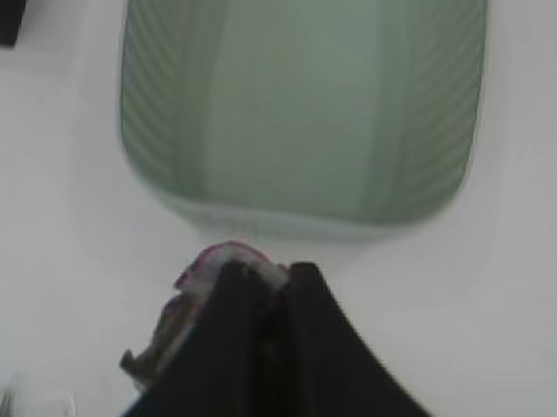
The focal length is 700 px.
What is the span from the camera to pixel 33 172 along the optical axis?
1.225ft

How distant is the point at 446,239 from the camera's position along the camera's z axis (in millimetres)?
373

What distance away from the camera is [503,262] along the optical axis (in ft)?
1.217

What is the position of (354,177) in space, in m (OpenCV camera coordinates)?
(0.041, -0.017, 0.377)

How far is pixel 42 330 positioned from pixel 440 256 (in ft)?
0.675

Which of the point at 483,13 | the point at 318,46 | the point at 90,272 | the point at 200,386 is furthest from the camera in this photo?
the point at 318,46

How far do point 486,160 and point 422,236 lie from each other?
5.7 cm

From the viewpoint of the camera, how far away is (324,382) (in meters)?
0.084

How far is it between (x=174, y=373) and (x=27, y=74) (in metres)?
0.339

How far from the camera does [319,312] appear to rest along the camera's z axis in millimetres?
100

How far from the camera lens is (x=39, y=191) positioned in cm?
37.1

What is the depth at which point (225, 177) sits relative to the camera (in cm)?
37.4

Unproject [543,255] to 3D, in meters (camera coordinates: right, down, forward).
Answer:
(0.138, 0.024, 0.372)

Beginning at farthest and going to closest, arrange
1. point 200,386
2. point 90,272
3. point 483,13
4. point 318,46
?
point 318,46 → point 90,272 → point 483,13 → point 200,386

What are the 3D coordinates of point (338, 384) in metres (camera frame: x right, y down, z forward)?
(0.007, 0.020, 0.083)

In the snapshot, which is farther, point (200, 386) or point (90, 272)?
point (90, 272)

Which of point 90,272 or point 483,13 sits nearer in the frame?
point 483,13

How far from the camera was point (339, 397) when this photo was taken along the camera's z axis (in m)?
0.080

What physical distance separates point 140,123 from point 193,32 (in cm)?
9.8

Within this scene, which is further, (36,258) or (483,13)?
(36,258)

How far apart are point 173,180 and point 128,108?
0.233ft

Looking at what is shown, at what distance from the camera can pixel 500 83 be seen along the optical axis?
393 millimetres

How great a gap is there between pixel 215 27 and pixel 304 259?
14.1cm
